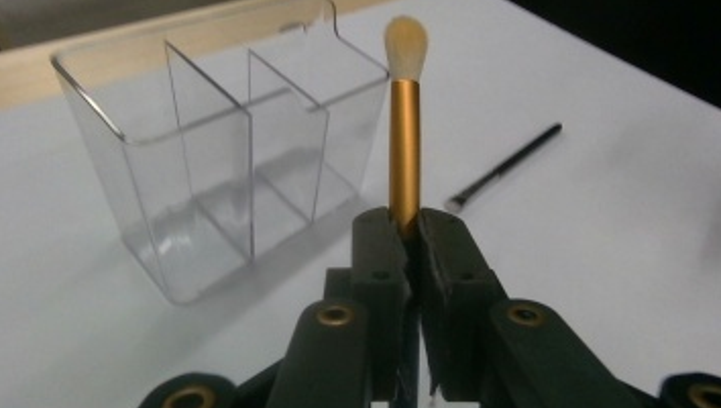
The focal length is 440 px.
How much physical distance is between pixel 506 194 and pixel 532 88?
0.152 metres

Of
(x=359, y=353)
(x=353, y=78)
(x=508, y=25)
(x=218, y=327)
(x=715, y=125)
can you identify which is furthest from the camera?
(x=508, y=25)

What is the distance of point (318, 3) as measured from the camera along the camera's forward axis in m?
0.225

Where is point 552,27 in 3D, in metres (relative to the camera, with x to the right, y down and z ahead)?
(0.218, -0.199, 0.503)

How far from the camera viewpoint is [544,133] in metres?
0.348

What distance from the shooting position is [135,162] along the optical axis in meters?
0.139

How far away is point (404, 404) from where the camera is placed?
9.2 cm

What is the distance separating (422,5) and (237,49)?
0.334m

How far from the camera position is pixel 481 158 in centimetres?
32.3

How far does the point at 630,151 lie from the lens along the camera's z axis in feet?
1.192

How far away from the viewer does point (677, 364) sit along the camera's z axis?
0.235 meters

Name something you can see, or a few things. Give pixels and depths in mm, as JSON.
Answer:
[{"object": "makeup brush", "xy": [404, 127], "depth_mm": 85}]

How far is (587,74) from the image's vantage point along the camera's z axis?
44.2 cm

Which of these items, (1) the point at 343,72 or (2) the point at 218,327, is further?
(1) the point at 343,72

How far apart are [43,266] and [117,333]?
5.3cm

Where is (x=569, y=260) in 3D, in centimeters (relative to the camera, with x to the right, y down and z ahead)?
(13.0, 3.5, 27.2)

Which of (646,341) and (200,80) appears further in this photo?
(646,341)

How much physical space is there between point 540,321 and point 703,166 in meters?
0.402
